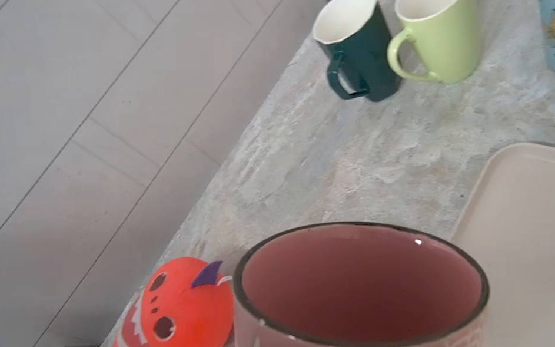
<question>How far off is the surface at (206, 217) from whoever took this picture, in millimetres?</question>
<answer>629</answer>
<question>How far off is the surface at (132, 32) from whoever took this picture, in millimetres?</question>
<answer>639</answer>
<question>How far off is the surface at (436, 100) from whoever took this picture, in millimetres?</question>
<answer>469</answer>
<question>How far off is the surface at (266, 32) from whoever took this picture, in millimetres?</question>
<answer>753</answer>
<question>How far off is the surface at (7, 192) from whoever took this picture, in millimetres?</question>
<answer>597</answer>
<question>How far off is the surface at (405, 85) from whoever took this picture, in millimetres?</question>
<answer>514</answer>
